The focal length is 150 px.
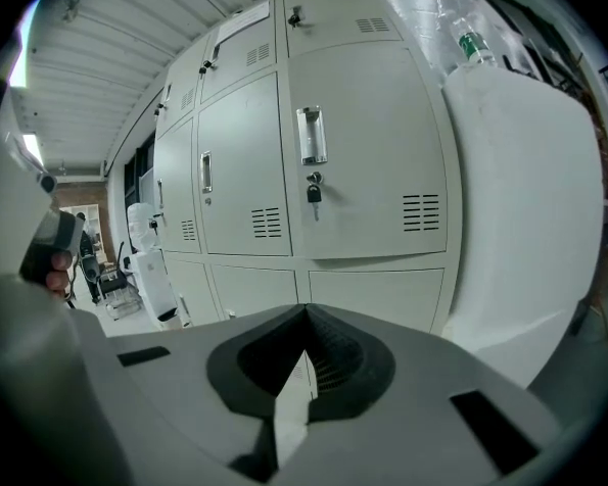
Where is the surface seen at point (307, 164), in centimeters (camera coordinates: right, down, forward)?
(0.5, -13.4, 24.4)

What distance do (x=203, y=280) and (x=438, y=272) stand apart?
1.995 feet

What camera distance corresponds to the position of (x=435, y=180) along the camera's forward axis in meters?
0.198

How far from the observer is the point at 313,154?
23.7 cm

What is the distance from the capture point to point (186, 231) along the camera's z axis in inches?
16.56

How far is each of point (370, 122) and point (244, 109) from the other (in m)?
0.283

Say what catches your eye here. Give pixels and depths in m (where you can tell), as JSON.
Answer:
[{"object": "handle", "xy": [309, 135], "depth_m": 0.230}, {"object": "white covered block", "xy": [525, 210]}]

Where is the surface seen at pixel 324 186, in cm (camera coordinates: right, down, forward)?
(3.4, -9.5, 24.6)

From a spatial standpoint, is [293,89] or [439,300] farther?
[439,300]

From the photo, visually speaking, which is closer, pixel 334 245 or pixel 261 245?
pixel 334 245

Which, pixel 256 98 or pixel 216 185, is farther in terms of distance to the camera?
pixel 216 185

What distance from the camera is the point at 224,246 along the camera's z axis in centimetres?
37.7

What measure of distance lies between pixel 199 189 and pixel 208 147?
0.116m

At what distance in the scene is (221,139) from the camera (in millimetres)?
310

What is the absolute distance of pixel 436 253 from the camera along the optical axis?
0.746ft

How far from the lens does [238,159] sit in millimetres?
307

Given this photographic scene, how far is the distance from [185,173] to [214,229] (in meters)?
0.211

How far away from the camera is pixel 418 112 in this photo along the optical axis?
17.4 centimetres
